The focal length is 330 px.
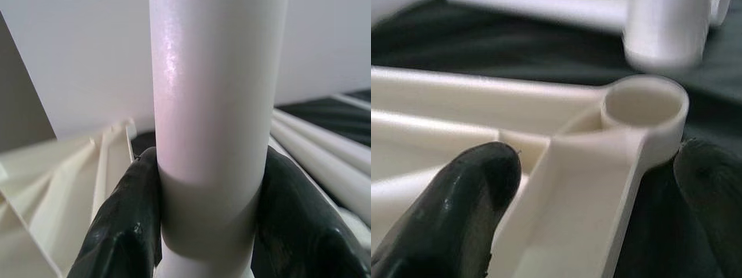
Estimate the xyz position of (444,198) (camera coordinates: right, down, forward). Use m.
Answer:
(-0.023, 0.012, 0.066)

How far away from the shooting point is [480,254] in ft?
0.239

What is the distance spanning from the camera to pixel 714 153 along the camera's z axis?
0.271ft

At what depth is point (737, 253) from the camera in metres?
0.069

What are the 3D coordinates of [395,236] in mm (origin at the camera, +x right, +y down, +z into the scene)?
(-30, 18, 61)

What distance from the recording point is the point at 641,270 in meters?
0.182

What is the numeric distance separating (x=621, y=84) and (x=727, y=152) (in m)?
0.211

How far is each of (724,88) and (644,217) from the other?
0.612 feet

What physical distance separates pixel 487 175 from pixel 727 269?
0.061 meters

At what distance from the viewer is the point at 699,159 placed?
86 millimetres

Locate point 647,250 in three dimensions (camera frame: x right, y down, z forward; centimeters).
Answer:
(5.4, 6.6, 19.0)

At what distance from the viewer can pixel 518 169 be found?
99 millimetres

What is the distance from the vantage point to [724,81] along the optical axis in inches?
12.78

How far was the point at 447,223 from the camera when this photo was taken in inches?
2.43

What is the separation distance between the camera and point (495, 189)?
0.274ft

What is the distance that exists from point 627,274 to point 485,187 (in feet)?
0.446

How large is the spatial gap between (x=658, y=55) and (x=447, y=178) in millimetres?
313
